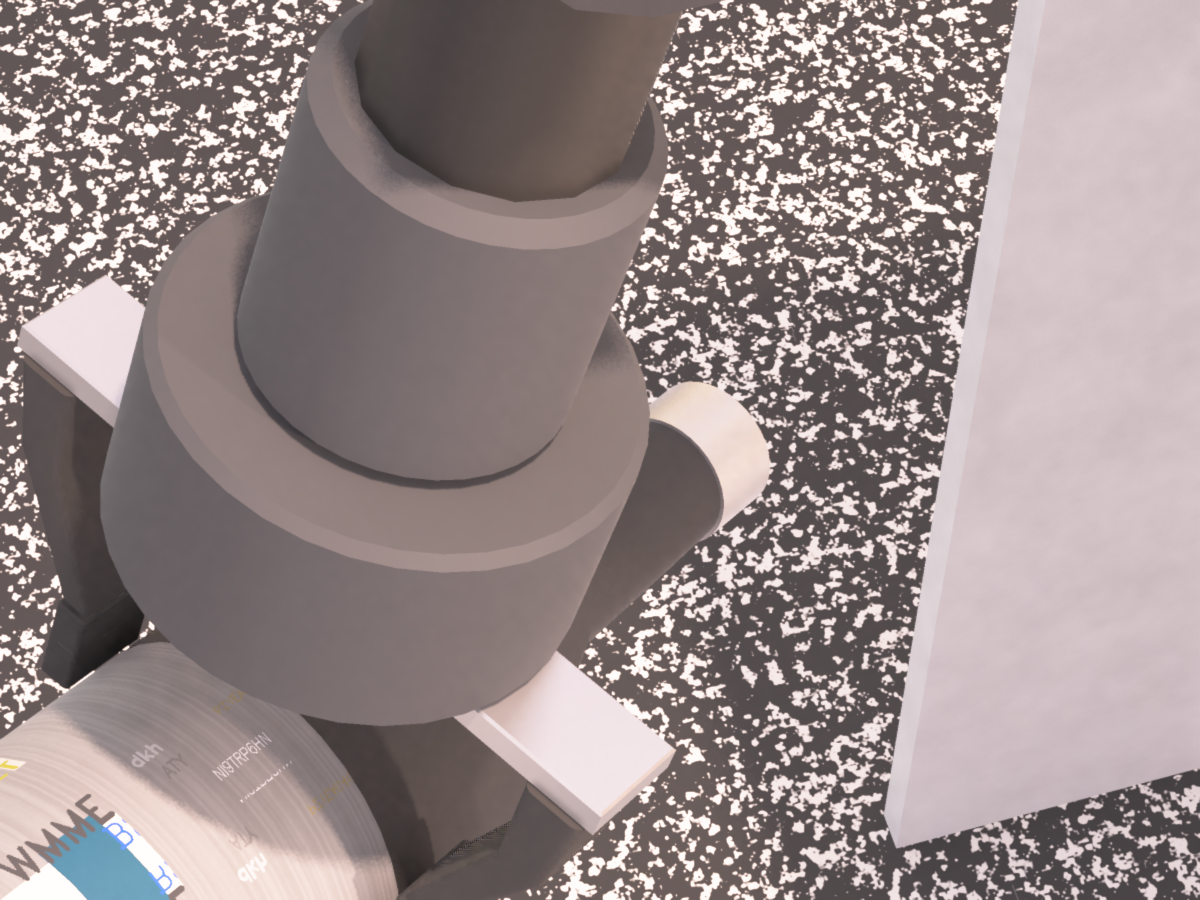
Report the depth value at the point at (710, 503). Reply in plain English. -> Looking through the camera, the point at (710, 503) is about 26.4 inches away.
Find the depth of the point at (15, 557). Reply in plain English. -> Measured from the camera, the point at (15, 557) is 69.4 inches away.
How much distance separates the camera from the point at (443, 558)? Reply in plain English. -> The point at (443, 558) appears at a camera distance of 18.9 inches.
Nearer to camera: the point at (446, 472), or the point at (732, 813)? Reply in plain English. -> Between the point at (732, 813) and the point at (446, 472), the nearer to the camera turns out to be the point at (446, 472).
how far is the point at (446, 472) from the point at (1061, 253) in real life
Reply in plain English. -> As the crow flies, the point at (1061, 253) to the point at (446, 472) is 31.1 inches.
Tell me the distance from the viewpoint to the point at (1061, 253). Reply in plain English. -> The estimated depth of the point at (1061, 253) from the camera is 48.9 inches.
